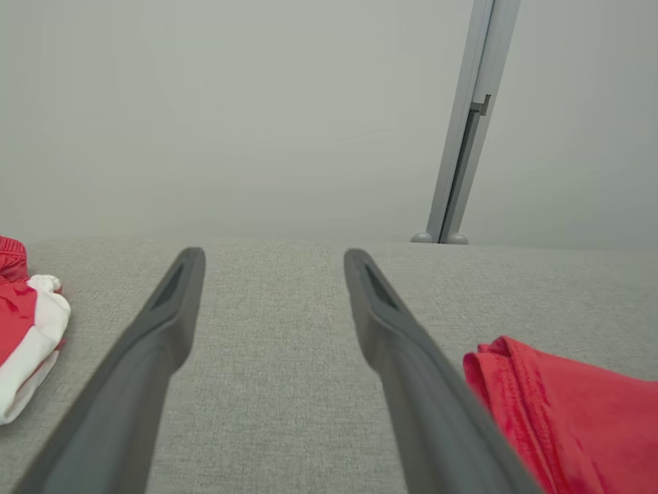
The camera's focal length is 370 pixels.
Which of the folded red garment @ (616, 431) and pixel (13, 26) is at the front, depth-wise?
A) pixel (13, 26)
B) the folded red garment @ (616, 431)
B)
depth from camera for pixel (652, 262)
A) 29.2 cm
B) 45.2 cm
B)
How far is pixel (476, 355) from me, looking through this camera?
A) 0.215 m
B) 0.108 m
A)
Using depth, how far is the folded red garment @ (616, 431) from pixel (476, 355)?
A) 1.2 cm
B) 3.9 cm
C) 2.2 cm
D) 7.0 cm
D)
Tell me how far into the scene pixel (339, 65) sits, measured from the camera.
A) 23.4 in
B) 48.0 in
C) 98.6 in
A)
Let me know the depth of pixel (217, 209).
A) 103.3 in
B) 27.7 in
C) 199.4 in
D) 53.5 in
B)
